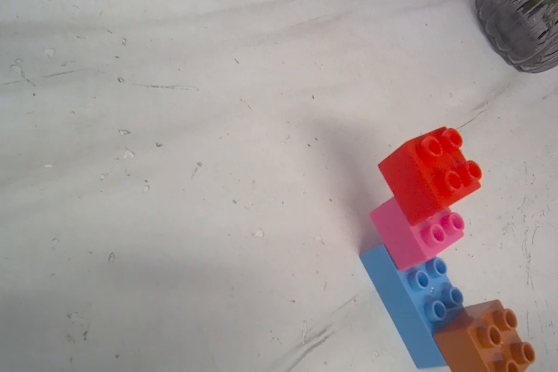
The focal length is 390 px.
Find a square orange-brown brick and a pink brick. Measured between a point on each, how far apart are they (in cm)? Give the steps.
Square orange-brown brick: pixel (487, 356), depth ≈ 17.5 cm
Pink brick: pixel (414, 243), depth ≈ 18.0 cm
Difference across the image ≈ 5.7 cm
Depth difference = 18.0 - 17.5 = 0.5 cm
Distance = √(difference across the image² + depth difference²) = √(5.7² + 0.5²) = 5.7 cm
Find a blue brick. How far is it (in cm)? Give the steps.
Location: (422, 298)
Edge pixels: (390, 316), (451, 285)
Size in pixels = √((451 - 390)² + (316 - 285)²) = 68 px
Actual size ≈ 3.5 cm
Depth = focal length · actual size / size in pixels = 390 · 3.5 / 68 = 20.1 cm
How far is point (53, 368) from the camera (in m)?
0.137
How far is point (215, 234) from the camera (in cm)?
18.0
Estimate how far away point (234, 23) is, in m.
0.228
